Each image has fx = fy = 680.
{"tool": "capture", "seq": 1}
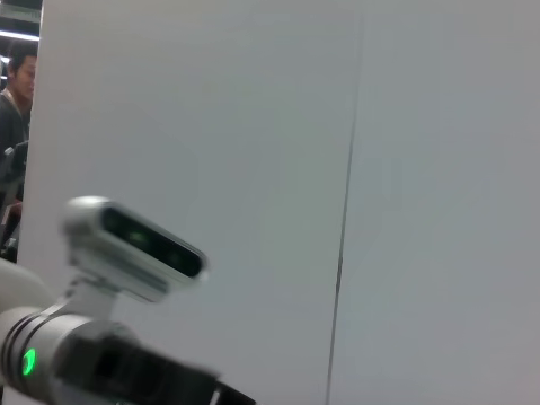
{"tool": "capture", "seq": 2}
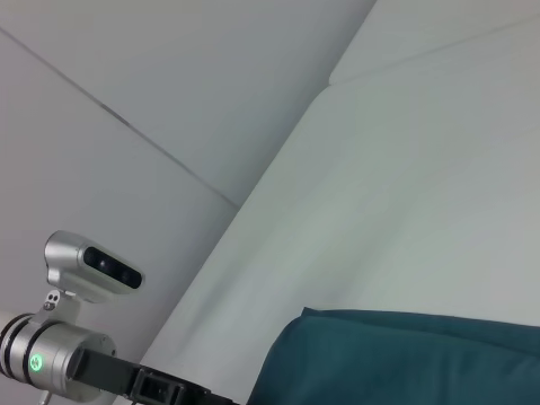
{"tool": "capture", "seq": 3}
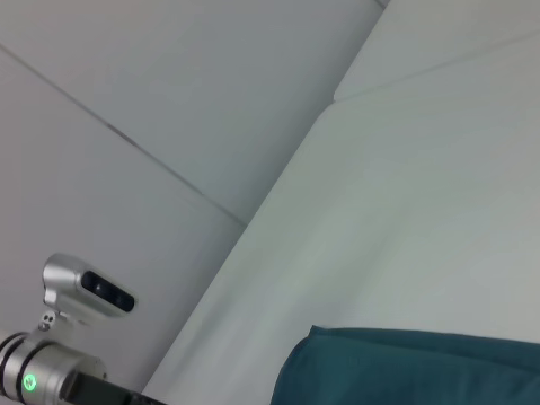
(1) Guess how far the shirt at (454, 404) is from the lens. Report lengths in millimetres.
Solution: 401
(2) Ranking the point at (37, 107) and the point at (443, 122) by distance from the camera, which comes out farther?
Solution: point at (37, 107)
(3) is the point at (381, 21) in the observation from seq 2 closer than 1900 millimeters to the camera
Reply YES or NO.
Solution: YES
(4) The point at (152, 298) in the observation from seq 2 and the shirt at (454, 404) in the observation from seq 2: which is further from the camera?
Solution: point at (152, 298) in the observation from seq 2
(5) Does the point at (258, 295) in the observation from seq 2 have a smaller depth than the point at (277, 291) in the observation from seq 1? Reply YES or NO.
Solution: YES
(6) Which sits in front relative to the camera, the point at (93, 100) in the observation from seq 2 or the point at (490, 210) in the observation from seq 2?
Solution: point at (490, 210) in the observation from seq 2
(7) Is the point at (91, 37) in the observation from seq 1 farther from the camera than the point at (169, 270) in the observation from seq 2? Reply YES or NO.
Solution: NO
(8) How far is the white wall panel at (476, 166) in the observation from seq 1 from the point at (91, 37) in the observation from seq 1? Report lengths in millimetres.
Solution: 538
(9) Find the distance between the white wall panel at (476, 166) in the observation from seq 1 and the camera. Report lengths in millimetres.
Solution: 954
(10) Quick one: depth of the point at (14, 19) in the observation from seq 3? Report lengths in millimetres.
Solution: 909
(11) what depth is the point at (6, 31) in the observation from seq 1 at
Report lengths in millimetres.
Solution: 3937
